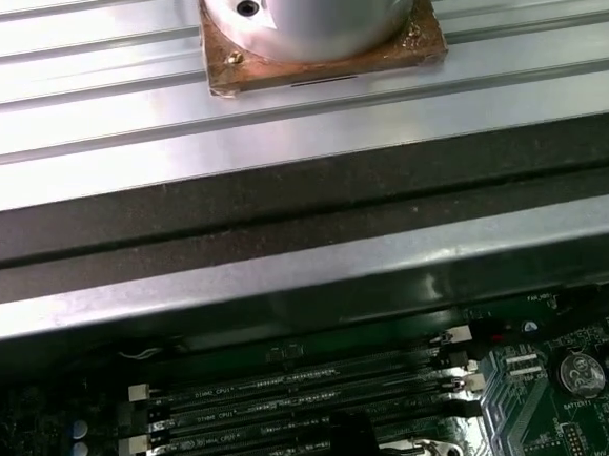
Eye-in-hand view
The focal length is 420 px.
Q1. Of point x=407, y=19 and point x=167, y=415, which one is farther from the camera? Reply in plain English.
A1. The farther one is point x=407, y=19.

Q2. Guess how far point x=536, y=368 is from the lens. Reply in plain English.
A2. Approximately 193 mm.

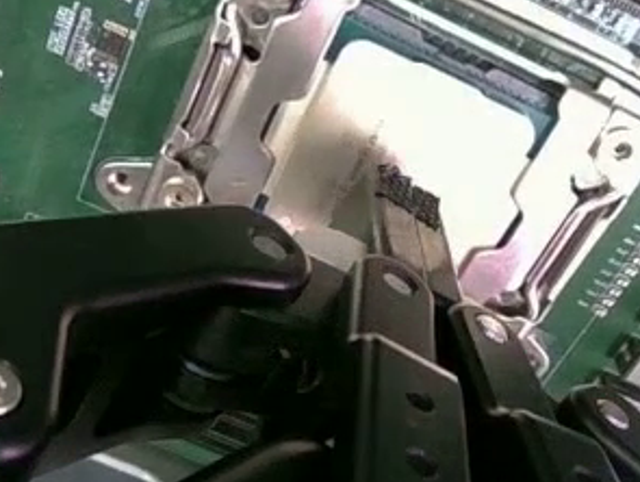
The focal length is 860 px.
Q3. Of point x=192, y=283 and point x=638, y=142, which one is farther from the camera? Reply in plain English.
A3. The farther one is point x=638, y=142.

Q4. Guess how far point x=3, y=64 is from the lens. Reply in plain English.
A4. Approximately 164 mm.

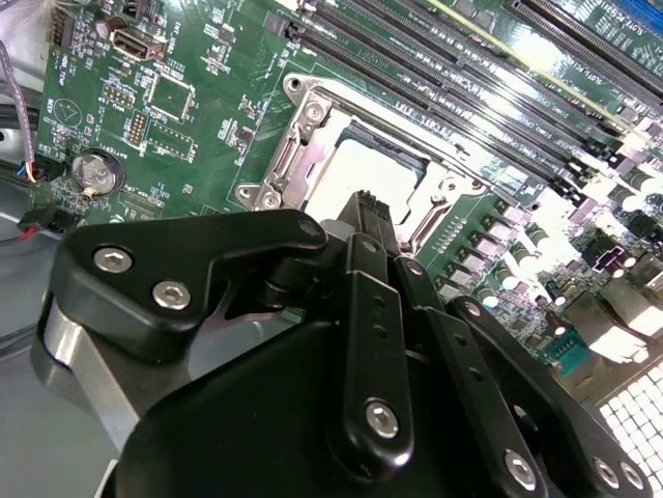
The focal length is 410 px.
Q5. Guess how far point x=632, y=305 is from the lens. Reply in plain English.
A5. Approximately 200 mm.

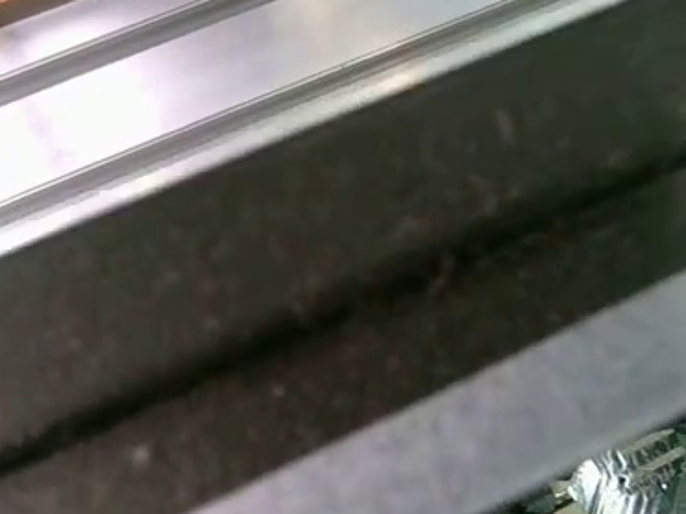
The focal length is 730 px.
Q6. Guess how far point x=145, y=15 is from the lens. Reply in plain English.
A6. Approximately 231 mm.

